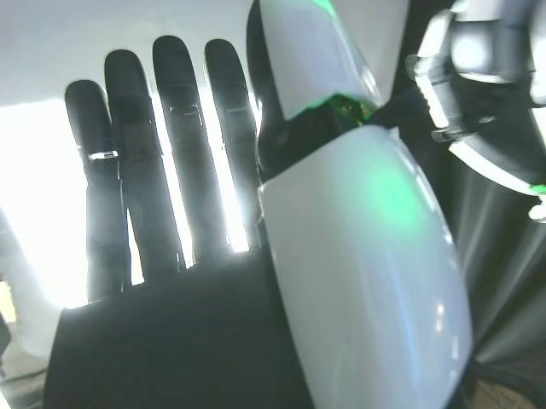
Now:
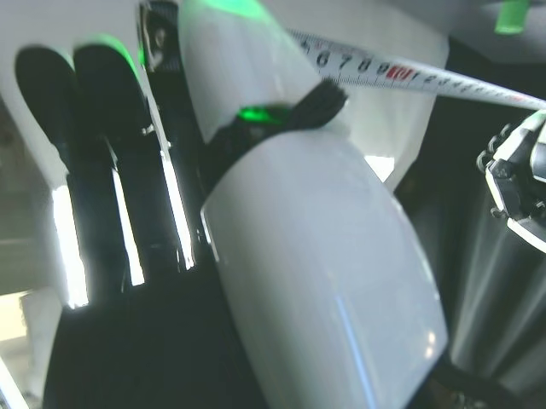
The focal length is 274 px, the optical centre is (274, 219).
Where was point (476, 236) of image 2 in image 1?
[464, 183]
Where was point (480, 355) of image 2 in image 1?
[473, 313]
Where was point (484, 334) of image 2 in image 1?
[476, 290]
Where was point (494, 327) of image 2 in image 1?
[487, 283]
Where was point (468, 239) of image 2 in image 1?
[456, 188]
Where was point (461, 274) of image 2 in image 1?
[450, 226]
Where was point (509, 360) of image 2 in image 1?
[504, 317]
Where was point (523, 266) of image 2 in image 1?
[516, 214]
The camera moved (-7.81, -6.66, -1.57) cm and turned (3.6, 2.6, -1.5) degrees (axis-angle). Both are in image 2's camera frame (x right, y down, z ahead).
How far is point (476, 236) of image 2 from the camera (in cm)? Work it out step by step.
Match in image 1: (464, 183)
Lens distortion: too large to triangulate
Depth by eye ≈ 59.2 cm
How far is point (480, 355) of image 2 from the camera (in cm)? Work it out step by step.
Match in image 1: (473, 313)
Lens distortion: too large to triangulate
Depth by eye ≈ 67.7 cm
